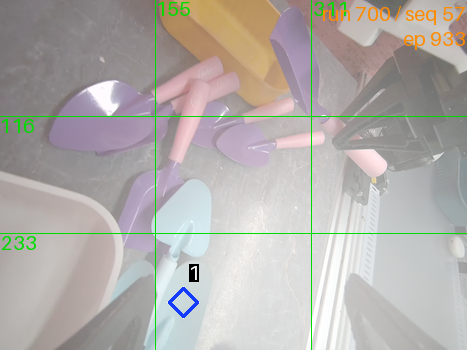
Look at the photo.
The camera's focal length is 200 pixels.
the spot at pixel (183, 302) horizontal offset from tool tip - left: 7.2 cm
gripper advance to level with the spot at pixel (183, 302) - 7.2 cm
